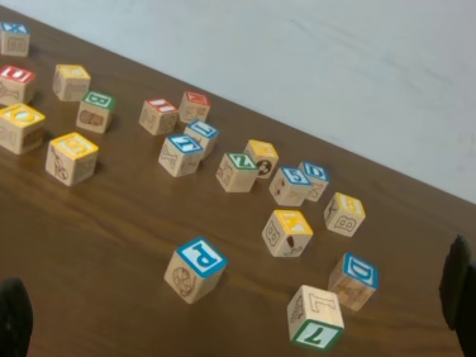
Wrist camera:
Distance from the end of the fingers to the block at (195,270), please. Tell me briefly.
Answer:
Right now, the block at (195,270) is 19.4 cm from the gripper tips.
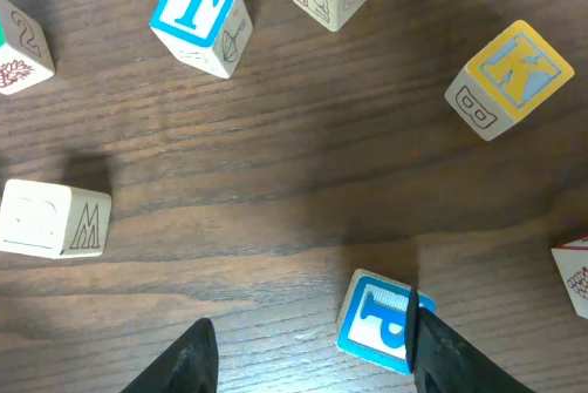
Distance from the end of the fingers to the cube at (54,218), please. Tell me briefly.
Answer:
Right now, the cube at (54,218) is 12.2 cm from the gripper tips.
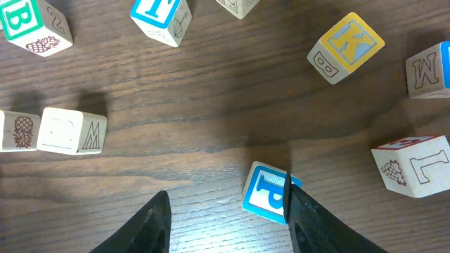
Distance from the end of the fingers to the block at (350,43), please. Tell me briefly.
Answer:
Right now, the block at (350,43) is 12.9 cm from the gripper tips.
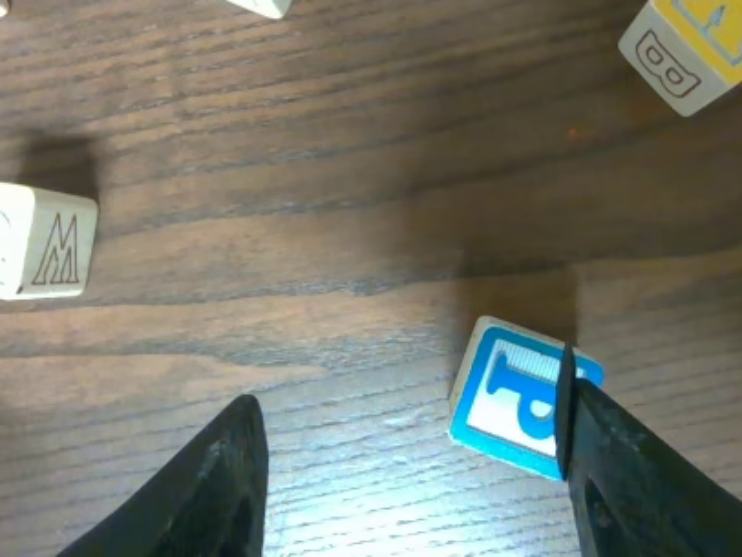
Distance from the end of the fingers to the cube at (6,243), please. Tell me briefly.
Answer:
Right now, the cube at (6,243) is 12.2 cm from the gripper tips.
